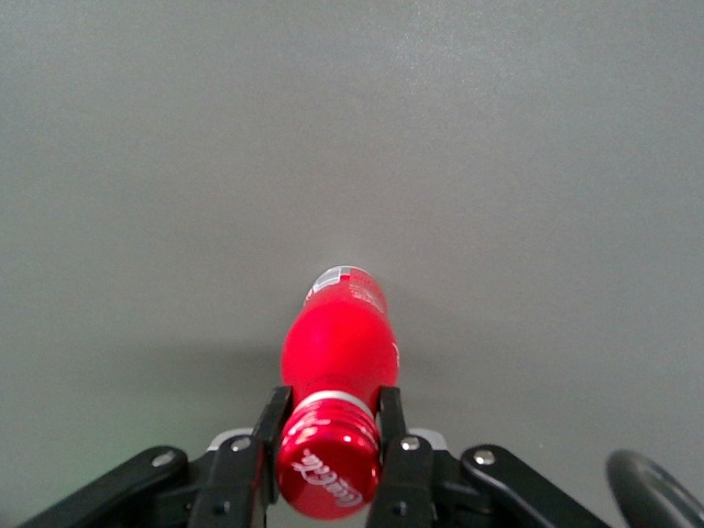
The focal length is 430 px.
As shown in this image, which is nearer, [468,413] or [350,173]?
[350,173]

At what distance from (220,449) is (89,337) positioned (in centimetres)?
24.8

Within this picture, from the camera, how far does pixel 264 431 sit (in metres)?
0.121

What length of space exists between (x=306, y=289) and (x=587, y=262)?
197mm

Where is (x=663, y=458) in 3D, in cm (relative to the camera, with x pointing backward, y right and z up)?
(-31.5, 23.0, -14.5)

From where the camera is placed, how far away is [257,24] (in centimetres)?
26.9

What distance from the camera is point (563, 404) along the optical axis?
12.15 inches

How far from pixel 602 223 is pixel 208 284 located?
27.5cm

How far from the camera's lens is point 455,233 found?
290mm

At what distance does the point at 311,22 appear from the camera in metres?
0.269

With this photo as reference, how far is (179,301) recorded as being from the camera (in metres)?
0.296

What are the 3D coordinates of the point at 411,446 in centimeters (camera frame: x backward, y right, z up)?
(-10.6, 1.4, -4.6)

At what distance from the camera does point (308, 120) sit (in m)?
0.278

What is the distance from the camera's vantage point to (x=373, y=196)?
0.937 ft

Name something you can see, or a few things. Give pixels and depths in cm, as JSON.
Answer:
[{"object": "bottle", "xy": [336, 347], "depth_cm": 16.5}]

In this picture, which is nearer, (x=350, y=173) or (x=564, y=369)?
(x=350, y=173)

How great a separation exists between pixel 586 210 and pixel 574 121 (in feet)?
0.197
